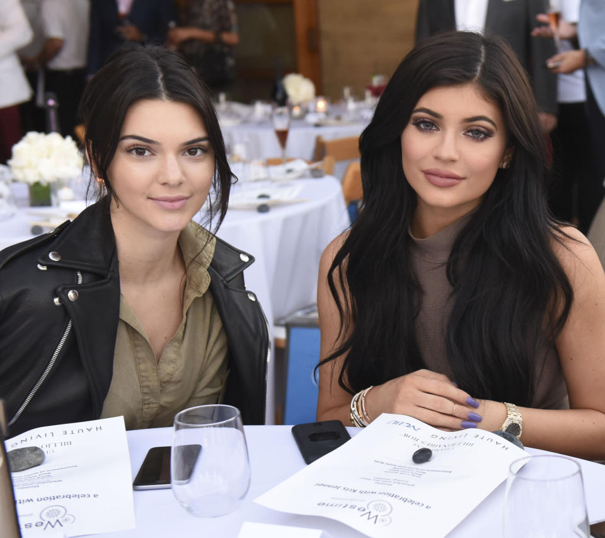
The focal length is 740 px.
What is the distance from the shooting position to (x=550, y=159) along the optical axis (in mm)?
1833

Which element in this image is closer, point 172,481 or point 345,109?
point 172,481

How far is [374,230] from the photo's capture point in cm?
180

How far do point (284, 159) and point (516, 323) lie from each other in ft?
7.64

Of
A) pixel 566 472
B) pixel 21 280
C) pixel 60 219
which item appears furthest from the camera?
pixel 60 219

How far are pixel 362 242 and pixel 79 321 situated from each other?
67 centimetres

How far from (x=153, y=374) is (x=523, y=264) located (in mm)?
873

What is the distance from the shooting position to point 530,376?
162 cm

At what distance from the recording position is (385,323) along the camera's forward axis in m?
1.72

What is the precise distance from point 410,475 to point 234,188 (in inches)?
88.6

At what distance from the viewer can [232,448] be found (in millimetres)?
916

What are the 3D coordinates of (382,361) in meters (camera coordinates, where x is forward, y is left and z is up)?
(1.73, -0.19, -0.22)

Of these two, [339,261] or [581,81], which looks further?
[581,81]

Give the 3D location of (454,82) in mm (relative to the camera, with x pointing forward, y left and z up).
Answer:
(1607, -329, 405)

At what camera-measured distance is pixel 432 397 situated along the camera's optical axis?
4.46 feet

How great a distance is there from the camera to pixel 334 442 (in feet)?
4.02

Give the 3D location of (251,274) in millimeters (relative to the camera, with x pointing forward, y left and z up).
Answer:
(2654, 182, -18)

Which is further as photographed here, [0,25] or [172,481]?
[0,25]

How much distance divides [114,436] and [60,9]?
5.94m

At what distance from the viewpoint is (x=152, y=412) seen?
1.73 meters

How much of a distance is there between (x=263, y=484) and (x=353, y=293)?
0.71 metres

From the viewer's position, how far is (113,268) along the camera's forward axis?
1.64 metres

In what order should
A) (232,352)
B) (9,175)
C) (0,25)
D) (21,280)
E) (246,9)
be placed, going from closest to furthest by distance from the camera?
(21,280) → (232,352) → (9,175) → (0,25) → (246,9)
